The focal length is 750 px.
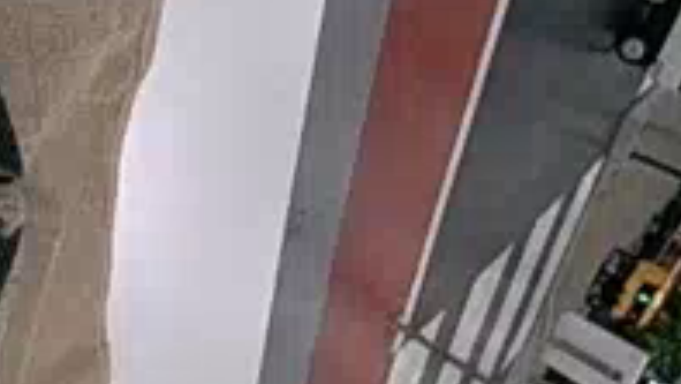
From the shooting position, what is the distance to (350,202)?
263.0 centimetres

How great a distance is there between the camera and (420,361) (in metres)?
4.511

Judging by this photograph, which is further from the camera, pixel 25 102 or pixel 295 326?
pixel 295 326

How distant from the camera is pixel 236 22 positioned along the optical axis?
39.9 cm

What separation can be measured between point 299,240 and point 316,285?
347 millimetres

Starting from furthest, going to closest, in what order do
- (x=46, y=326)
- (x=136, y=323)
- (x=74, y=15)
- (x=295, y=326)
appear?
(x=295, y=326) → (x=136, y=323) → (x=46, y=326) → (x=74, y=15)

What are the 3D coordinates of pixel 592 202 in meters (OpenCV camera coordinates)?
(2.246, 0.095, 6.943)

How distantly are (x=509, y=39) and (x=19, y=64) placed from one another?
123.50 inches

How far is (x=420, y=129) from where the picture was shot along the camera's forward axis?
2869 millimetres

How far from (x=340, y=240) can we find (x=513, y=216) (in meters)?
2.334

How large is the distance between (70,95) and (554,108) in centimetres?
435.0

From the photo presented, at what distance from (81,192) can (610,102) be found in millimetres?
5824

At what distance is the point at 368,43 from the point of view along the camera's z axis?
2215 mm

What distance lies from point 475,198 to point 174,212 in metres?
3.584

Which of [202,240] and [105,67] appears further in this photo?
[202,240]

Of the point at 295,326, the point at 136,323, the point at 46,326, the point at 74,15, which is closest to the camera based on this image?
the point at 74,15

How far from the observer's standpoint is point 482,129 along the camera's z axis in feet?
11.561

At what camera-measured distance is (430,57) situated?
2.642 meters

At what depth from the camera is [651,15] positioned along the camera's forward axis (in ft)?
16.081

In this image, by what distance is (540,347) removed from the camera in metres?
8.167

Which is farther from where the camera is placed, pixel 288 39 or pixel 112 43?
pixel 288 39

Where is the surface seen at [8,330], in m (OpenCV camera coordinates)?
(-0.166, 0.069, 0.359)

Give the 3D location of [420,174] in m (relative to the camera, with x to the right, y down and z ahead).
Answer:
(0.315, -0.069, 3.089)
